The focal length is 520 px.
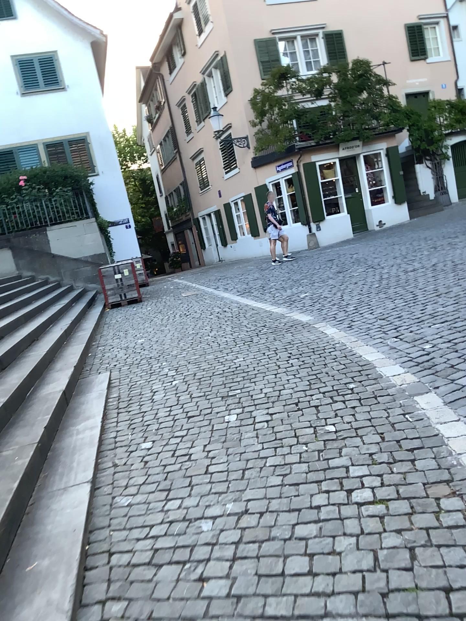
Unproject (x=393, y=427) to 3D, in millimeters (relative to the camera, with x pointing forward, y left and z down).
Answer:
(2879, -901, 689)

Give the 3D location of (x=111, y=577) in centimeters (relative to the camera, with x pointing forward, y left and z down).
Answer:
(205, 48, 109)

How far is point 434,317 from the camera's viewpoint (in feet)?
15.8

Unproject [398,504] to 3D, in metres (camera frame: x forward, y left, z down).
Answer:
(2.15, -0.69, 0.84)

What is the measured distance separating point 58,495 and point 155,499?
56 centimetres

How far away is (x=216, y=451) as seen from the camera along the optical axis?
3014 millimetres

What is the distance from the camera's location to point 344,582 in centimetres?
177

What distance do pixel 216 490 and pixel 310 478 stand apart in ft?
1.55

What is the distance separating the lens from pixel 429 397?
10.4 feet

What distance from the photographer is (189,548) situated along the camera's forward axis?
7.01ft

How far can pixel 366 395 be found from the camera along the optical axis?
11.2 feet

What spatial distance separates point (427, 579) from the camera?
1.71 meters

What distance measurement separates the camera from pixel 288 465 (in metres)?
2.67

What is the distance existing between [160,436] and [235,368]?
1.36 m

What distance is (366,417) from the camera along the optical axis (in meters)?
3.08

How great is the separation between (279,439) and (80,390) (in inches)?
92.8

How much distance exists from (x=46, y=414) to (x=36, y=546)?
5.53 feet
